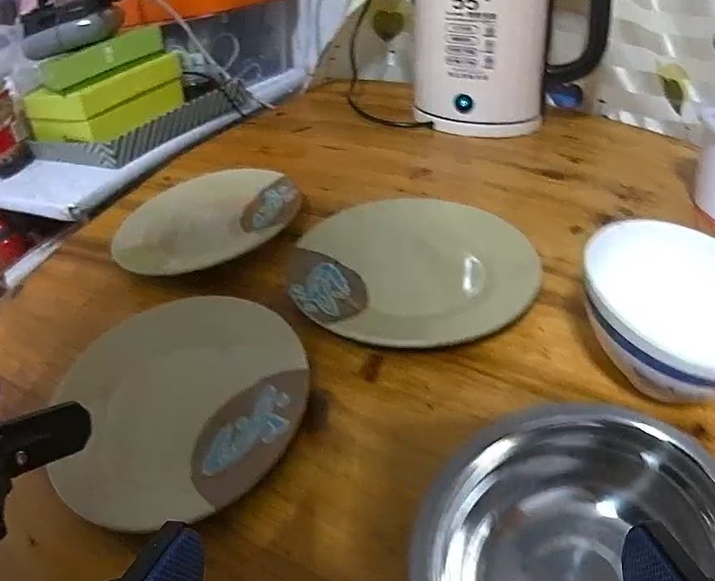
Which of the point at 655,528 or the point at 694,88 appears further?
the point at 694,88

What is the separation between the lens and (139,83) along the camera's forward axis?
56.3 centimetres

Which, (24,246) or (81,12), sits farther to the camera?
(24,246)

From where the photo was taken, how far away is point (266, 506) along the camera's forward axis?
7.87 inches

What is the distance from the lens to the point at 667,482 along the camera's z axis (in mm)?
157

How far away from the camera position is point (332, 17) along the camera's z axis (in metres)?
0.753

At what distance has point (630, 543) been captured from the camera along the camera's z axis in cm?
8.7

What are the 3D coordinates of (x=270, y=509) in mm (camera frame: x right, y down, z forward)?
(-39, 92, 199)

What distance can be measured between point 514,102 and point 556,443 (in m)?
0.407

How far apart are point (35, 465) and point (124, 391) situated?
11.9 centimetres

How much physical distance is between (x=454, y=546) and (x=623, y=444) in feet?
0.259

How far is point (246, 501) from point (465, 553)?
0.101 metres

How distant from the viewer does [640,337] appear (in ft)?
0.588

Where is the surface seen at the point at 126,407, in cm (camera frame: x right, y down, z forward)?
(-12.7, 5.8, 24.7)

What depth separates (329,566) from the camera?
176 mm

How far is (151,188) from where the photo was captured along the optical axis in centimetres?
47.5

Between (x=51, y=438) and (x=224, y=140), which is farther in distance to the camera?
(x=224, y=140)

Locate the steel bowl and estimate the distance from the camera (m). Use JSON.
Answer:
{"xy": [583, 578], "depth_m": 0.156}
